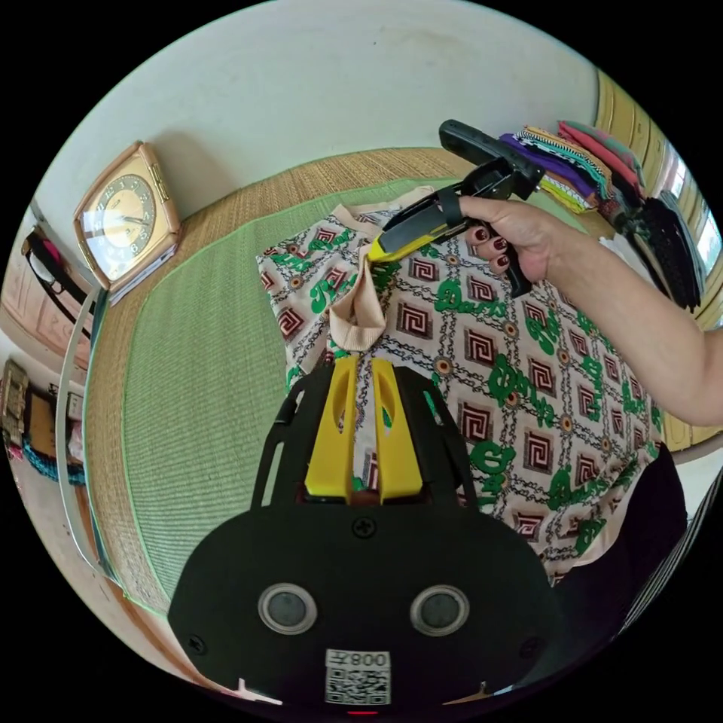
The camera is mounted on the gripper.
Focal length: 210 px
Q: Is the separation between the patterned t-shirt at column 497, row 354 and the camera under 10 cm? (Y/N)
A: N.
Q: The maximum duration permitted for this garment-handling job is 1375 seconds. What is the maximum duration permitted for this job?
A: The maximum duration permitted for this job is 1375 seconds.
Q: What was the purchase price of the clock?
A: The purchase price of the clock cannot be determined from the photograph.
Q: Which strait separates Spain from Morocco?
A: The Strait of Gibraltar separates Spain from Morocco.
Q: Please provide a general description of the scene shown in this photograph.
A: A patterned garment with green lettering lies on a green woven surface while a hand operates a black and yellow gripper above it. A second black gripper with yellow jaws is in the foreground, close to a beige band of fabric. A clock stands to the left, and a pile of folded textiles is visible to the right.
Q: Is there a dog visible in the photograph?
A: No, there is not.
